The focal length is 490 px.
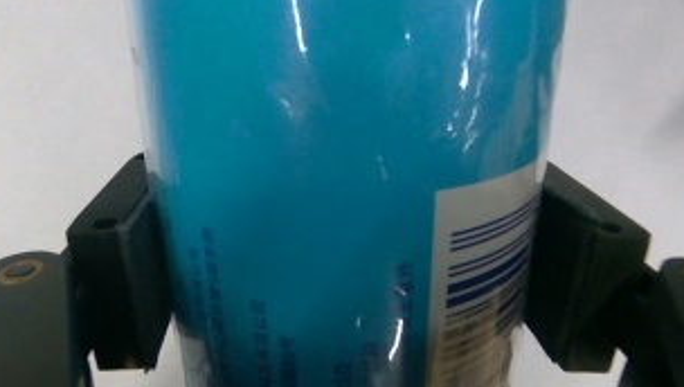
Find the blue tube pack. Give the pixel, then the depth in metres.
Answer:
(338, 192), 0.062 metres

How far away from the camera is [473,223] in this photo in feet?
0.223

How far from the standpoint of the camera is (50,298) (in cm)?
6.4

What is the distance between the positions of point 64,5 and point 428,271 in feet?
0.542

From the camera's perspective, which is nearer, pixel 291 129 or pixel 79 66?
pixel 291 129

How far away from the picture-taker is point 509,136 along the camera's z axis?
6.6 cm

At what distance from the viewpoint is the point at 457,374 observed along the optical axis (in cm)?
7.7

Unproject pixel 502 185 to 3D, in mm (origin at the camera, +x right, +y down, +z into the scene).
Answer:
(22, -1, 68)

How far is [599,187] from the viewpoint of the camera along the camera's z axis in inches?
7.51

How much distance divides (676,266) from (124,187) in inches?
3.52

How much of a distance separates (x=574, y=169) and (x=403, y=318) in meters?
0.145

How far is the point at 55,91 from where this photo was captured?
0.543 feet

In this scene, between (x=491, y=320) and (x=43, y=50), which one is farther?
(x=43, y=50)

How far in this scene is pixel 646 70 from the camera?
0.626 ft

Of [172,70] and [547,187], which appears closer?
[172,70]

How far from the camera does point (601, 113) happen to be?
19.0 centimetres

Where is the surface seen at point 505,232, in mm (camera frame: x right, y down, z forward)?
(23, 6, 72)
